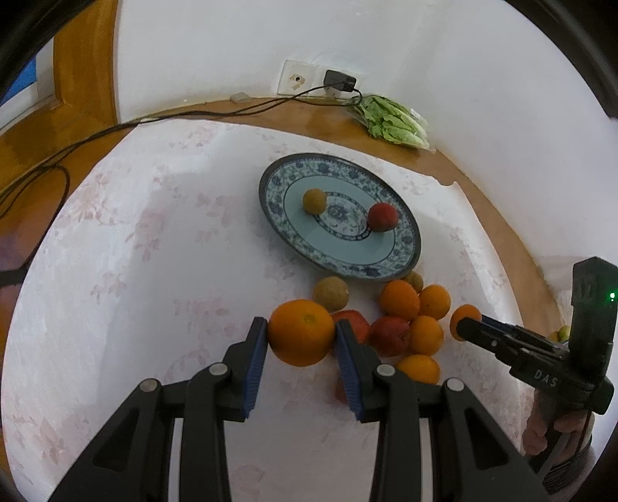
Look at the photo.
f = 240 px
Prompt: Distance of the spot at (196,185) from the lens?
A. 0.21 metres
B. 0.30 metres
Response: A. 0.21 metres

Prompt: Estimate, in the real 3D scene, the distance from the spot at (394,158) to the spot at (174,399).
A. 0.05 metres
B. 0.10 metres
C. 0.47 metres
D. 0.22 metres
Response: C. 0.47 metres

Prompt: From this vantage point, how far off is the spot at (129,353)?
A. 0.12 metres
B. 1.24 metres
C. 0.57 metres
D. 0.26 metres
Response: A. 0.12 metres

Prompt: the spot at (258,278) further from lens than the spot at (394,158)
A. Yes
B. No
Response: B. No

